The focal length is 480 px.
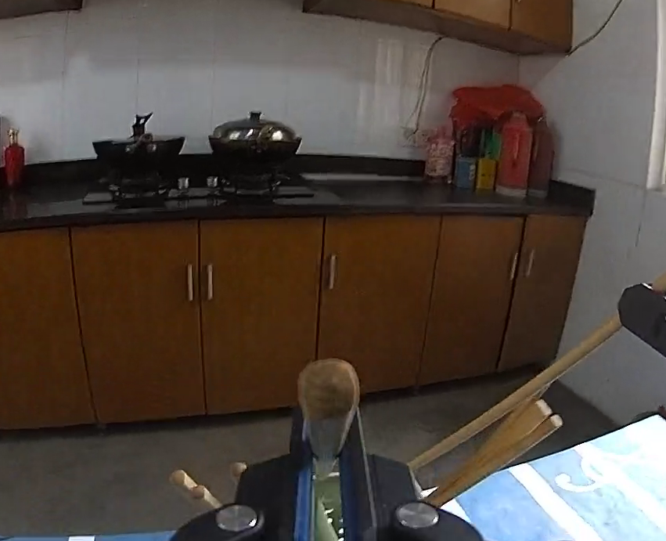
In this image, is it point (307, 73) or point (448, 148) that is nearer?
point (307, 73)

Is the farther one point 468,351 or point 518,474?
point 468,351

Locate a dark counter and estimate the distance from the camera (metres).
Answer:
[248, 203], 1.392 metres

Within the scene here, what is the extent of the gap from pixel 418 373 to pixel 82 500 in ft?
4.155

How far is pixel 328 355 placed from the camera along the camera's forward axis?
1625 mm

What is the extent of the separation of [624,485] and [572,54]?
6.387 ft

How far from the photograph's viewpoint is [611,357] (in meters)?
1.736

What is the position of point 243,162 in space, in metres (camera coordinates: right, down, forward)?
(-0.299, -0.364, 1.566)

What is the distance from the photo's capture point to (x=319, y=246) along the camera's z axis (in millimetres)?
1489

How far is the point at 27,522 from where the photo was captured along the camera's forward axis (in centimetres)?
101.4

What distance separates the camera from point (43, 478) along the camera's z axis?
1.190m

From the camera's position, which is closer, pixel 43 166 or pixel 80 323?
pixel 80 323

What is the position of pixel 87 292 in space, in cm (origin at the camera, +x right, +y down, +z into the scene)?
(-71.6, 5.4, 127.5)

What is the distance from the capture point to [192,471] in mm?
1341

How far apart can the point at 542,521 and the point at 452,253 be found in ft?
4.140

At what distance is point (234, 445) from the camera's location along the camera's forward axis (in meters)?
1.487

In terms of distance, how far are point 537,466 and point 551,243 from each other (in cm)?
143.7

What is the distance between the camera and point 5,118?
4.896 ft

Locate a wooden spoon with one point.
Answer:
(327, 386)
